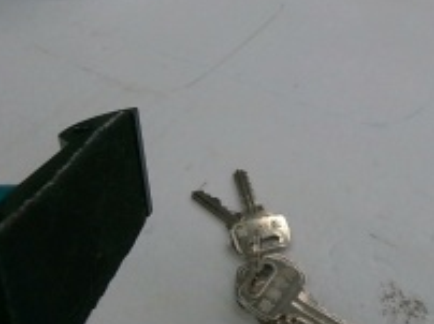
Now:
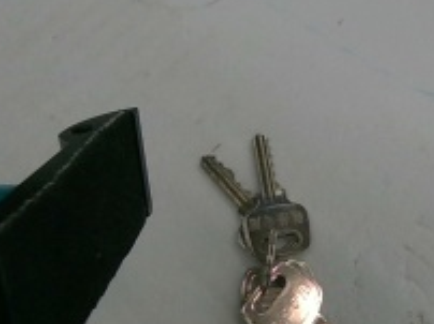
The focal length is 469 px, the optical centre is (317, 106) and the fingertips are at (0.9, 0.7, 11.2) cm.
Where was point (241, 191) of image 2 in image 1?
[228, 212]
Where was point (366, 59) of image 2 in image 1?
[320, 107]
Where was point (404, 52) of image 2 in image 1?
[350, 99]
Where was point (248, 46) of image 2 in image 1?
[222, 110]
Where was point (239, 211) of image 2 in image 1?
[227, 226]
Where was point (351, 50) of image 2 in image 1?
[307, 103]
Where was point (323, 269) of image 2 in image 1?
[304, 261]
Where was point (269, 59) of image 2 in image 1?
[241, 116]
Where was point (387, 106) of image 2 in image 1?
[341, 137]
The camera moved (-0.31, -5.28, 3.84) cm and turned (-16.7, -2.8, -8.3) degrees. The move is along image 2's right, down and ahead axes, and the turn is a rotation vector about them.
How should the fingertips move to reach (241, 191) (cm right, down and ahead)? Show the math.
In image 1: (228, 212)
Lens distortion: small
Corrected for the turn = (228, 212) rotated by (16.7, 2.8, 8.3) degrees = (249, 62)
Shift in y = 62 - 191 = -129 px
Pixels from centre = 62 - 106 = -44 px
Depth = (focal length * move down - pixels from centre * move ahead) / shift = (469 * (-5.28) - (-44) * 3.84) / (-129) = (-2476.32 - (-168.96)) / (-129) = -2307.36 / (-129) = 17.9 cm
Right of the camera = (x - centre x) * depth / focal length = (241 - 317) * 17.9 / 469 = -2.9 cm
Down from the camera = (y - centre y) * depth / focal length = (191 - 106) * 17.9 / 469 = 3.2 cm
From the fingertips = (right, down, depth) - fingertips = (-2.9, 3.2, 17.9) - (0.9, 0.7, 11.2) = (-3.8, 2.5, 6.7) cm
If I closed now, would that point be between the fingertips? no
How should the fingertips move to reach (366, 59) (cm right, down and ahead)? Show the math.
In image 1: (320, 107)
Lens distortion: small
Corrected for the turn = (320, 107) rotated by (16.7, 2.8, 8.3) degrees = (354, -31)
Shift in y = -31 - 59 = -90 px
Pixels from centre = -31 - 106 = -137 px
Depth = (focal length * move down - pixels from centre * move ahead) / shift = (469 * (-5.28) - (-137) * 3.84) / (-90) = (-2476.32 - (-526.08)) / (-90) = -1950.24 / (-90) = 21.7 cm
Right of the camera = (x - centre x) * depth / focal length = (366 - 317) * 21.7 / 469 = 2.3 cm
Down from the camera = (y - centre y) * depth / focal length = (59 - 106) * 21.7 / 469 = -2.2 cm
From the fingertips = (right, down, depth) - fingertips = (2.3, -2.2, 21.7) - (0.9, 0.7, 11.2) = (1.4, -2.9, 10.5) cm
If I closed now, would that point be between the fingertips? no
